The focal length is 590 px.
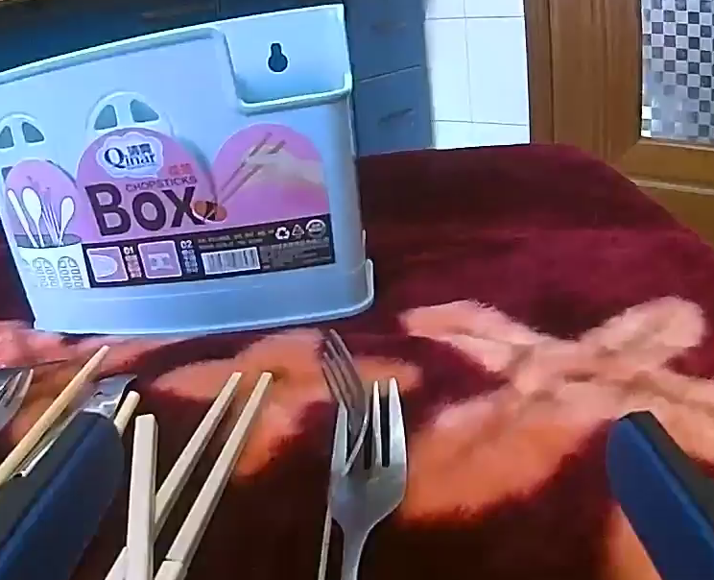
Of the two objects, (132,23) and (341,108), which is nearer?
(341,108)

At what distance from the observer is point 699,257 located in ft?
0.951

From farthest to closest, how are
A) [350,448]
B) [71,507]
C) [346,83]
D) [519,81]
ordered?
[519,81] → [346,83] → [350,448] → [71,507]

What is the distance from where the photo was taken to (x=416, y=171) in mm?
479

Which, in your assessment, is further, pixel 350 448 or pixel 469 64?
pixel 469 64

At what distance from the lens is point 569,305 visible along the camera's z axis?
0.262 m

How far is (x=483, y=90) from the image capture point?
1552 millimetres

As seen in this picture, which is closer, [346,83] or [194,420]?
[194,420]

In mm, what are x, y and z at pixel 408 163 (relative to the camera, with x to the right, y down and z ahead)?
(44, -109, 500)

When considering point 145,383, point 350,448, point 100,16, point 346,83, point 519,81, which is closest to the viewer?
point 350,448

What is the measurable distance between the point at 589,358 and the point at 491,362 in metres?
0.039

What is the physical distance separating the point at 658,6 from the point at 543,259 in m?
1.276

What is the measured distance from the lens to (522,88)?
4.896 ft

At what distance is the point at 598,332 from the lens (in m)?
0.237

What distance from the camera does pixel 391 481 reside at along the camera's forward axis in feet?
0.554

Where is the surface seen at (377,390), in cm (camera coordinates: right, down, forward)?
(0.7, 3.6, 20.9)

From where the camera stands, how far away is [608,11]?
1.258 m

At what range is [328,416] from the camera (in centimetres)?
20.2

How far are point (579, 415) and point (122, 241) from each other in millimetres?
210

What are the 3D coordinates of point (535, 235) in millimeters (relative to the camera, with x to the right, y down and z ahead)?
(106, -31, 339)

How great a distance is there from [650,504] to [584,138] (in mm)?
1537

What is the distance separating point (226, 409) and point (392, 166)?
1.103 ft

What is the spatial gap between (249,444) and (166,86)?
0.148 m
